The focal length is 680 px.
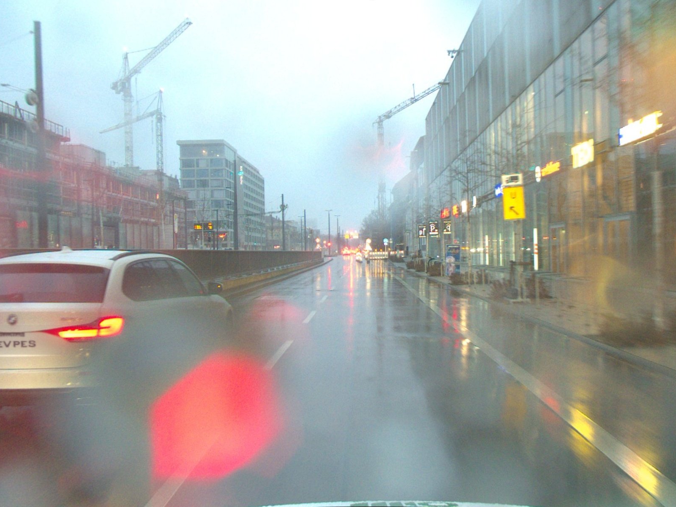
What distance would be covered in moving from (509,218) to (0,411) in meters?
16.5

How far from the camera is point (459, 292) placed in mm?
19611

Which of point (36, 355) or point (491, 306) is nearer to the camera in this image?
point (36, 355)

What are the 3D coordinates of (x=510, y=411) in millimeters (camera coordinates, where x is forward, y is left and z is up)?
(19203, -4893, -4277)

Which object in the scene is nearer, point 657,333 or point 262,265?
point 657,333

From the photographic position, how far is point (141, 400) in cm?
542

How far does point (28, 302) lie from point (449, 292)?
15.7 m

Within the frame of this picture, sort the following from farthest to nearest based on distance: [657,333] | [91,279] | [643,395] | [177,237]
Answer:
[177,237] > [657,333] > [643,395] > [91,279]

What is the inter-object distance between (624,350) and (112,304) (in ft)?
25.7

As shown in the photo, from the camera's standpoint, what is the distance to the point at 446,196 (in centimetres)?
1969

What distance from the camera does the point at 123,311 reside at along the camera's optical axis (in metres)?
5.37

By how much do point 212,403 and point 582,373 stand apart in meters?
13.5

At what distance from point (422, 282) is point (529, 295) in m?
3.06

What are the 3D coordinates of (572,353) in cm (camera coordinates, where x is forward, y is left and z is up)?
(1887, -658, -268)

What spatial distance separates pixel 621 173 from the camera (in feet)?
60.7

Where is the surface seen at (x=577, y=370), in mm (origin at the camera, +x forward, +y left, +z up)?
(18655, -6639, -3105)

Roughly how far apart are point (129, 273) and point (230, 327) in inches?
146

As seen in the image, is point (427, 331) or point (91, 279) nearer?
point (91, 279)

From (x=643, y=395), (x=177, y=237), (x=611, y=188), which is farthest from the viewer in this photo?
(x=177, y=237)

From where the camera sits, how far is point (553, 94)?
18.8 m

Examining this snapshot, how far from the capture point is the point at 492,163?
63.6 ft

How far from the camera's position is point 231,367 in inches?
336

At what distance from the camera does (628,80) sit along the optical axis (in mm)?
12990
